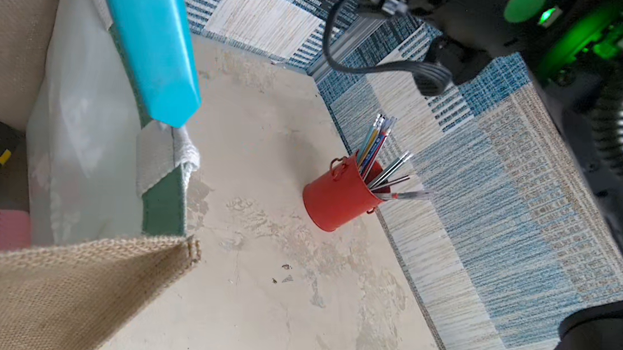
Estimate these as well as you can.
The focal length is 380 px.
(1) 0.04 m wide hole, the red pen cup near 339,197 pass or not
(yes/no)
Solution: no
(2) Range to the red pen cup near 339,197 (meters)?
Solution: I'd say 0.625 m.
